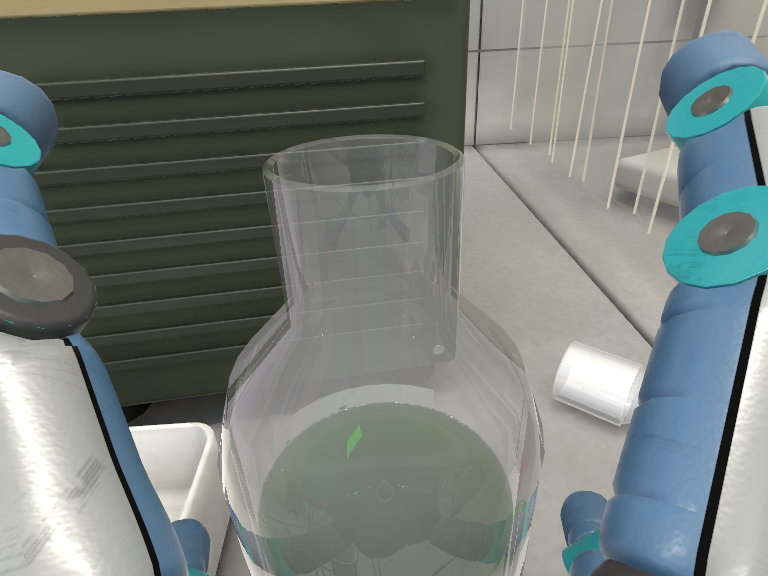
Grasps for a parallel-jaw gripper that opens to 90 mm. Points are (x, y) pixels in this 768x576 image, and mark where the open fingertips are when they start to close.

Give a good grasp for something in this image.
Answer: [[527, 383], [658, 433]]

